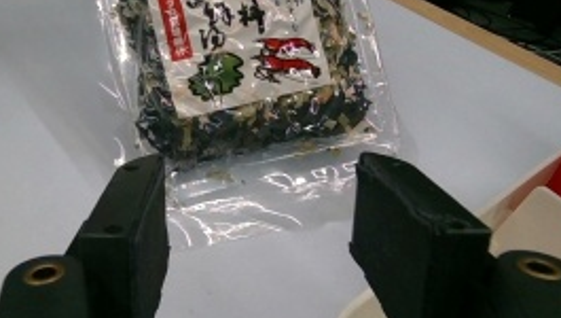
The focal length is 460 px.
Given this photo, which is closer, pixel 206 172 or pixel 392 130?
pixel 206 172

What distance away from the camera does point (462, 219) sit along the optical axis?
0.257ft

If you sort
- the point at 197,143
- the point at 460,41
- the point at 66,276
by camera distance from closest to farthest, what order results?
the point at 66,276, the point at 197,143, the point at 460,41

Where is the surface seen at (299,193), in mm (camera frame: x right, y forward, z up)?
(11, 282, -21)

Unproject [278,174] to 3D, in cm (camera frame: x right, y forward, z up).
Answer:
(-0.2, 28.5, -1.0)

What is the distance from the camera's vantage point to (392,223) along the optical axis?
0.088 meters

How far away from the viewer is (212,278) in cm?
23.6

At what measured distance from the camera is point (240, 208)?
27.0 cm

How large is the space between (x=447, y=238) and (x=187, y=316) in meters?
0.174

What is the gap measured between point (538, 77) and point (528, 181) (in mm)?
215

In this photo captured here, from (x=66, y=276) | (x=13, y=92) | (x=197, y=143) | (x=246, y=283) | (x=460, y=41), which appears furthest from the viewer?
(x=460, y=41)

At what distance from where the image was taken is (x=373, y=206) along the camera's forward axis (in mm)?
96

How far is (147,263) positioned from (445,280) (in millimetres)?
48

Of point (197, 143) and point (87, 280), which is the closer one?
point (87, 280)

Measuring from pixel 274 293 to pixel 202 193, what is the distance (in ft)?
0.239

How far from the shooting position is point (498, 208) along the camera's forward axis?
0.771ft

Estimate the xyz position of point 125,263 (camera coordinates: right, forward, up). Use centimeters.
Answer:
(-2.3, 6.8, -1.6)

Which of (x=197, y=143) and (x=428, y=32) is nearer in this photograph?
(x=197, y=143)

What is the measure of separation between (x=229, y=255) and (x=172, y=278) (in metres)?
0.033

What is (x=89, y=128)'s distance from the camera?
11.78 inches

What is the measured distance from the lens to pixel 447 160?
328mm

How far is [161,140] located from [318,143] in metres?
0.099

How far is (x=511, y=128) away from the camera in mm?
364
